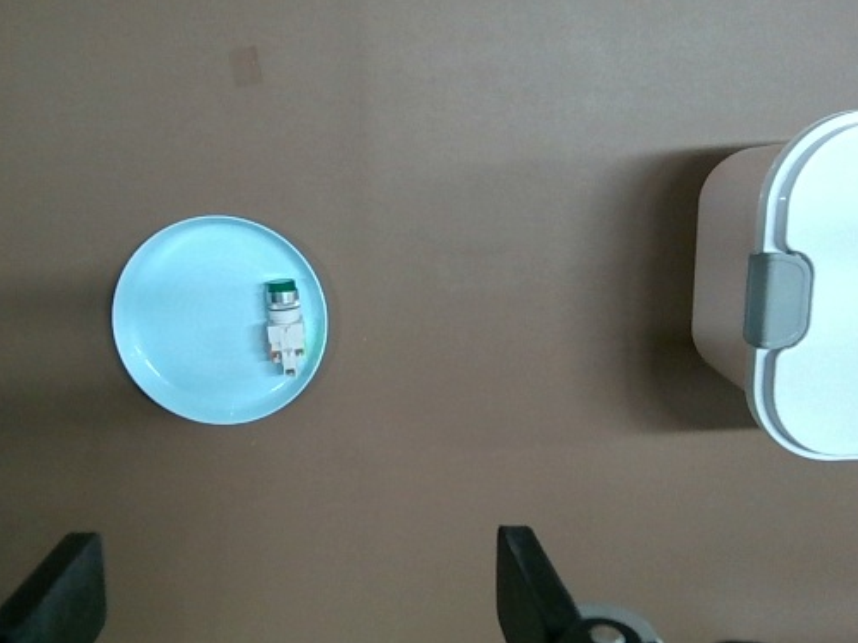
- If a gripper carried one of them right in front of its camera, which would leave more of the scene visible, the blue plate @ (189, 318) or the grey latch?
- The grey latch
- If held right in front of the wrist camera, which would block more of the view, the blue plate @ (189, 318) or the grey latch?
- The blue plate
